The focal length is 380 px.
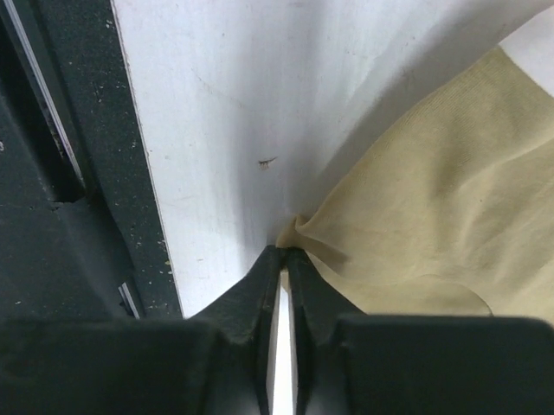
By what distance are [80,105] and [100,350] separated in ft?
0.322

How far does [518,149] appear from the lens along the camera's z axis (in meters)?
0.101

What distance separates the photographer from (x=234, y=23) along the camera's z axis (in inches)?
3.60

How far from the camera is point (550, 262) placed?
0.453 ft

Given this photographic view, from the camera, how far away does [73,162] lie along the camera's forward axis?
0.418 feet

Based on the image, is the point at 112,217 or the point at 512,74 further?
the point at 112,217

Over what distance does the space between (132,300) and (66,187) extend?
0.244 feet

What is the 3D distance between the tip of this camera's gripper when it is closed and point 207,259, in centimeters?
3.1

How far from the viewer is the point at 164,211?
13.5 cm

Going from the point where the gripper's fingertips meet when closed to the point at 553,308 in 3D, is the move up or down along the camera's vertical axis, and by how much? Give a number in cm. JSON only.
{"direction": "down", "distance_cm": 2.8}

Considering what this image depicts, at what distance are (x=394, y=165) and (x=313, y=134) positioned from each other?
2.6 cm

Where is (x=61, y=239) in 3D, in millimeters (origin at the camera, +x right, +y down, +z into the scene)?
(-83, 13, 147)

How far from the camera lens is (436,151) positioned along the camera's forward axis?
108 mm

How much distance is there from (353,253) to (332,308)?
54 millimetres

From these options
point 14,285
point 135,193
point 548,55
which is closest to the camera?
point 548,55

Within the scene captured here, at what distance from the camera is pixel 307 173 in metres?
0.123

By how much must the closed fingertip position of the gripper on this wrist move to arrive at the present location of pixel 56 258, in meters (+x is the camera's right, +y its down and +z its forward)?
(-0.092, 0.003, 0.005)

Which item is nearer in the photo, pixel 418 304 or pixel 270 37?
pixel 270 37

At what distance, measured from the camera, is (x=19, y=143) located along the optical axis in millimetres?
116

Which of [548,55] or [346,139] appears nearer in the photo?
[548,55]

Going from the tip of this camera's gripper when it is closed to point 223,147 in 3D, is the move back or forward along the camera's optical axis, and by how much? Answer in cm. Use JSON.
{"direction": "back", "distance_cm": 3.3}

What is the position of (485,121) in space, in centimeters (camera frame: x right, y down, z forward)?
(5.6, -2.3, 9.9)

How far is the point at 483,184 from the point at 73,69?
0.126 metres

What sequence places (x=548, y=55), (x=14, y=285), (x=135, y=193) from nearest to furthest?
1. (x=548, y=55)
2. (x=135, y=193)
3. (x=14, y=285)

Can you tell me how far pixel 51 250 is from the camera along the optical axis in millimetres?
151

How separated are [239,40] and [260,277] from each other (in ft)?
0.205

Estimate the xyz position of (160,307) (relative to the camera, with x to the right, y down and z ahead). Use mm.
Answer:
(-58, 50, 189)
